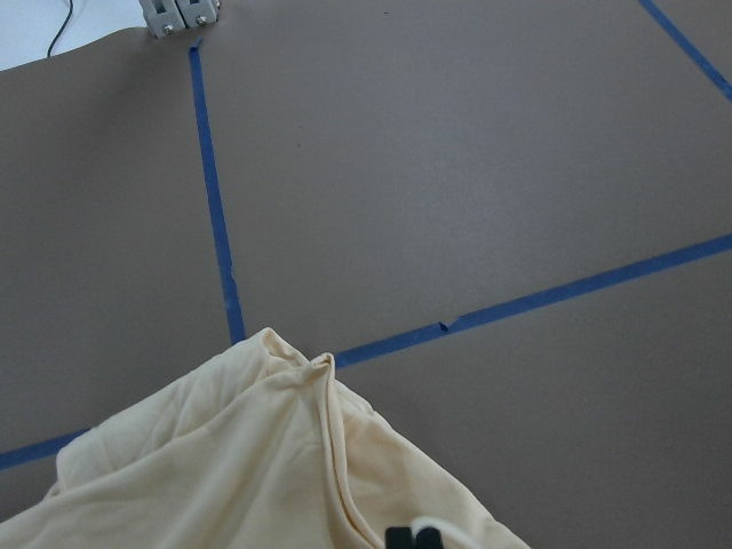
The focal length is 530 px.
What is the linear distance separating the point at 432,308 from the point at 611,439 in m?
0.124

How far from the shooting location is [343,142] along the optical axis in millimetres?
421

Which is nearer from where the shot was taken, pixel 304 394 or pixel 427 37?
pixel 304 394

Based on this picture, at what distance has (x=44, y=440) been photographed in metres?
0.323

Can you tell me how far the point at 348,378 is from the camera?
0.319 meters

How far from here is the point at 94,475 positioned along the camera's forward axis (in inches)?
11.26

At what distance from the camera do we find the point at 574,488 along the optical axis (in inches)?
10.83

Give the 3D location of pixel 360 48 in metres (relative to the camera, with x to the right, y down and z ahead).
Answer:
(-0.006, -0.202, 0.476)

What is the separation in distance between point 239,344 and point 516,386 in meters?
0.167

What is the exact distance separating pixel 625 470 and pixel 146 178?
39.0 centimetres

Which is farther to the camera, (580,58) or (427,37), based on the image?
(427,37)

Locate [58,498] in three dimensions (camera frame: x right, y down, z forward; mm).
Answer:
(-163, 119, 279)

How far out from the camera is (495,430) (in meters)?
0.294

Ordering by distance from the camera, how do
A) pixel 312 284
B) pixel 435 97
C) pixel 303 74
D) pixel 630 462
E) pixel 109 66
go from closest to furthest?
1. pixel 630 462
2. pixel 312 284
3. pixel 435 97
4. pixel 303 74
5. pixel 109 66

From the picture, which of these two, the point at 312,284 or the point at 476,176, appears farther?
the point at 476,176

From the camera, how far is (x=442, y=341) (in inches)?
12.78

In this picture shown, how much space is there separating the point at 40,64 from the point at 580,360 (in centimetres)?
56.1

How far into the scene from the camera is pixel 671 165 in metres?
0.371

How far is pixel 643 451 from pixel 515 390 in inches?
2.80

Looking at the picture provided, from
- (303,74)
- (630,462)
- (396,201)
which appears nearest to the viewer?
(630,462)

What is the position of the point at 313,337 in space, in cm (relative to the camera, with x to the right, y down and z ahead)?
(-3.4, 4.1, 33.6)

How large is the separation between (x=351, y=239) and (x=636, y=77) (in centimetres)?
26.3

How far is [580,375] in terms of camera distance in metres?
0.304
